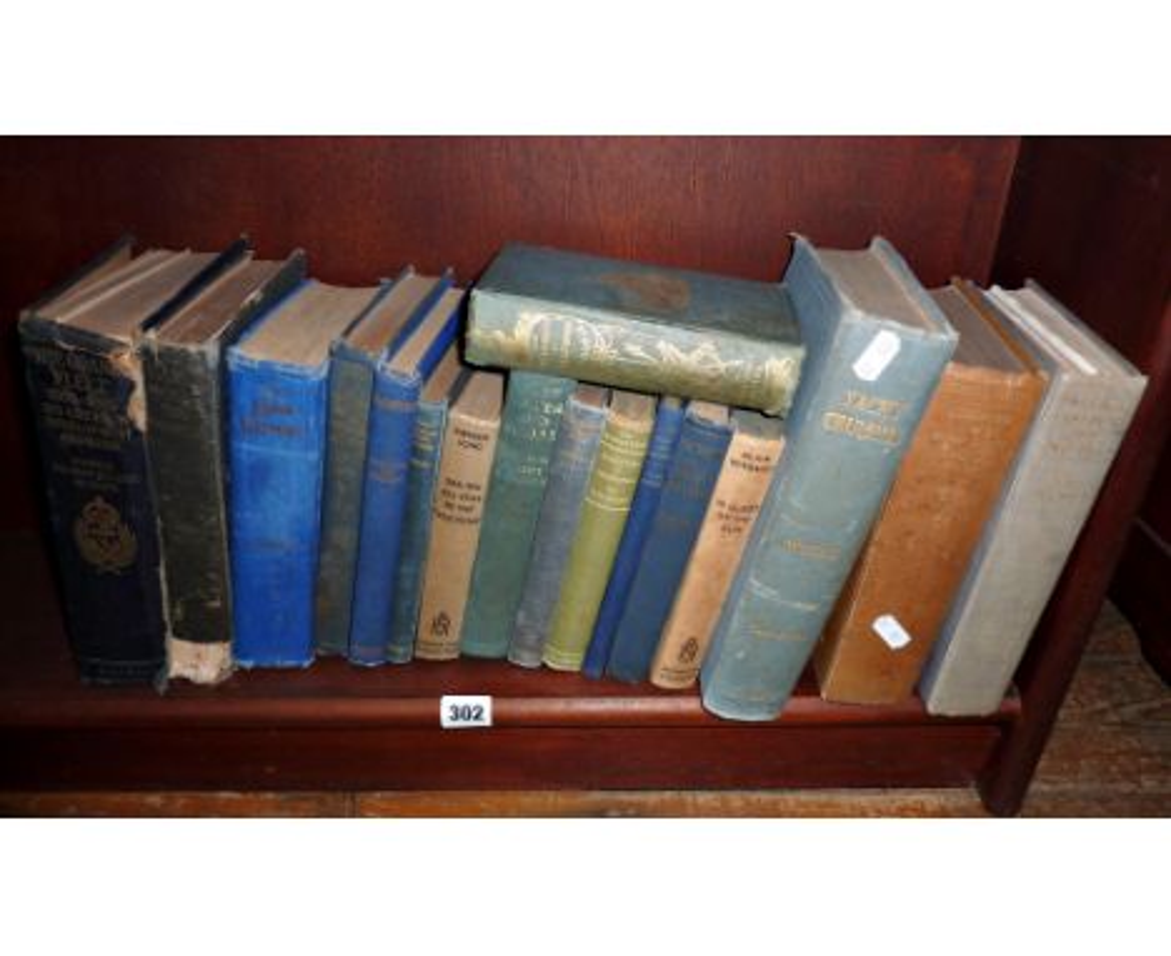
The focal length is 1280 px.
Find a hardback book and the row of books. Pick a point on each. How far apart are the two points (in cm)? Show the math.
Hardback book: pixel (826, 464), depth ≈ 64.6 cm
Row of books: pixel (571, 469), depth ≈ 67.9 cm
Difference across the image ≈ 13.0 cm
Depth difference = 67.9 − 64.6 = 3.3 cm
Distance = √(difference across the image² + depth difference²) = √(13.0² + 3.3²) = 13.4 cm
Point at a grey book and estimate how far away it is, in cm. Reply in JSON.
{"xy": [1034, 504], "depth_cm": 66.4}
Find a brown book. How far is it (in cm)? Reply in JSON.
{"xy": [929, 511], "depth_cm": 67.4}
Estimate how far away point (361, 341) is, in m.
0.661
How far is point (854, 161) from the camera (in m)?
0.738
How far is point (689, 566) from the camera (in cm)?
69.9
